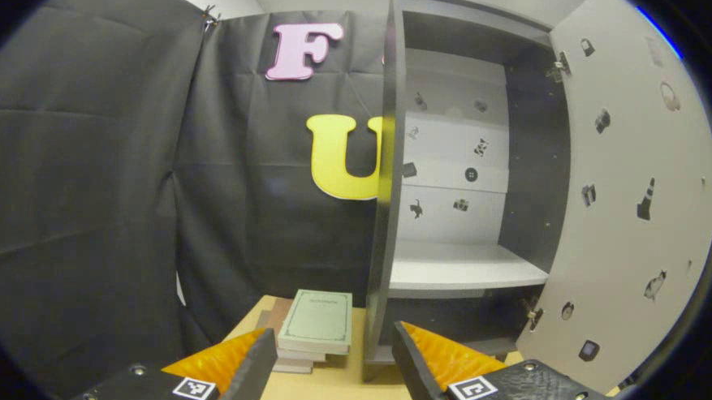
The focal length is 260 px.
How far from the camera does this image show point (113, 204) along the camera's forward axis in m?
0.513

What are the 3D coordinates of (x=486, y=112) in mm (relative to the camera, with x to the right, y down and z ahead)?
(390, -291, 657)

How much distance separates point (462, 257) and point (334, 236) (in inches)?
17.40

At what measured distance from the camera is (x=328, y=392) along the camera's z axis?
17.79 inches

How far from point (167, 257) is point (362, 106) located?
92.3cm

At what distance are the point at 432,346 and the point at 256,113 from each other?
939mm

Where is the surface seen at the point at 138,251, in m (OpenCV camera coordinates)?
(-0.688, 0.186, 0.596)

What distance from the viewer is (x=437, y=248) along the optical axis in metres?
0.642

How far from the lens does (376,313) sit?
42.0cm

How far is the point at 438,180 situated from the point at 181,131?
0.926m

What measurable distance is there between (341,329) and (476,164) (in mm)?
620

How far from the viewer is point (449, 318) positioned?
610 millimetres

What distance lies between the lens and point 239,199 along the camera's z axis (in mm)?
851

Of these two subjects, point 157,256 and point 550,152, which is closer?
point 550,152

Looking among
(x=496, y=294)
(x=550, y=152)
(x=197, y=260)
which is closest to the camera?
(x=550, y=152)

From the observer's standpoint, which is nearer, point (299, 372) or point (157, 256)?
point (299, 372)

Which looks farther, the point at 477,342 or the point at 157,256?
the point at 157,256

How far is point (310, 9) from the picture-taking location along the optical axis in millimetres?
854

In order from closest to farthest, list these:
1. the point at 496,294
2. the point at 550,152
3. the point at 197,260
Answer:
the point at 550,152 < the point at 496,294 < the point at 197,260

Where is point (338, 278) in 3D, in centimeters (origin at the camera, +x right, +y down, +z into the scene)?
(-6.1, 32.3, 89.5)

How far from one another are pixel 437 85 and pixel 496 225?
496 millimetres

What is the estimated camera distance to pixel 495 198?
0.687m

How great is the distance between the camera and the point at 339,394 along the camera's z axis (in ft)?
1.464
